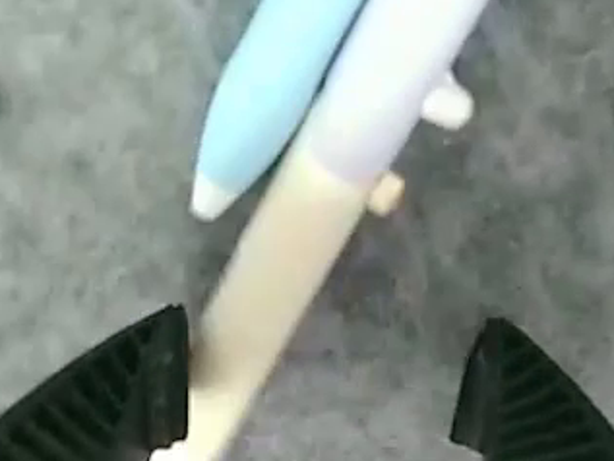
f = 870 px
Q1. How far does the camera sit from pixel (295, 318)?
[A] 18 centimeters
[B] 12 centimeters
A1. B

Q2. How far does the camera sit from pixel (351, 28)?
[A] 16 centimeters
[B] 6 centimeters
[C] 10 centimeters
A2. C

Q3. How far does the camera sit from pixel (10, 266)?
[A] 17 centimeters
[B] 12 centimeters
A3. B

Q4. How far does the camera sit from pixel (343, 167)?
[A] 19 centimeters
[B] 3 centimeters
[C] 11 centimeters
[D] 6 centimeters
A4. C

